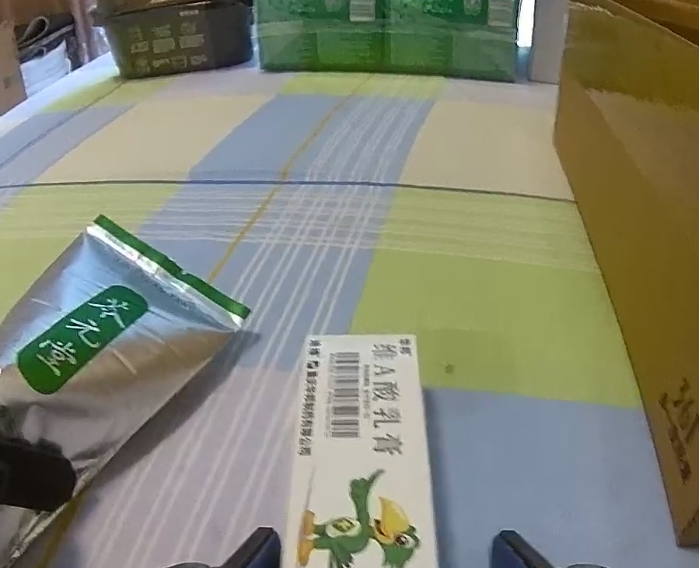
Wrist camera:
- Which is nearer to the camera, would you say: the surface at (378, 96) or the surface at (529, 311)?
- The surface at (529, 311)
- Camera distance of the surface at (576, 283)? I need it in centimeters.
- 27.1 centimeters
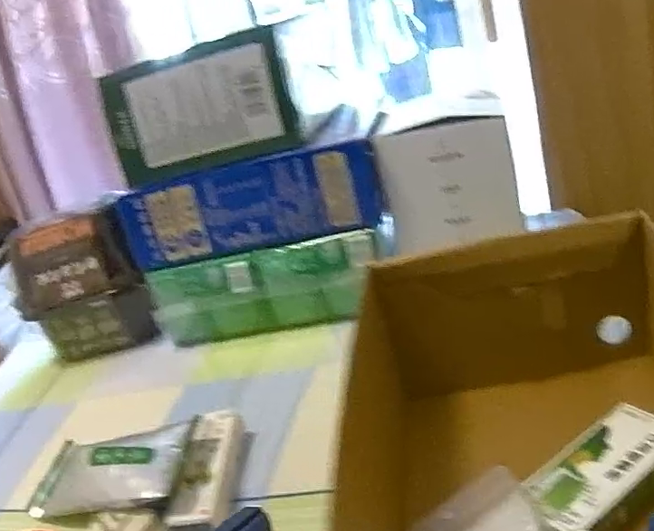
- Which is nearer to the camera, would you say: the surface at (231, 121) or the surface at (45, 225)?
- The surface at (231, 121)
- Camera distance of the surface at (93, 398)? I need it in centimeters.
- 72.9 centimeters
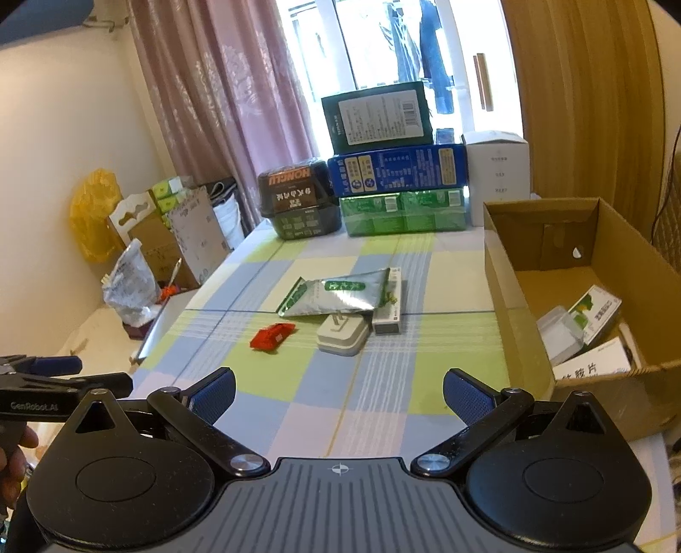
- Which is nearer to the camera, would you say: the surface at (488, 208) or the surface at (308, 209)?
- The surface at (488, 208)
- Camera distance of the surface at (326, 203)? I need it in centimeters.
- 69.7 centimeters
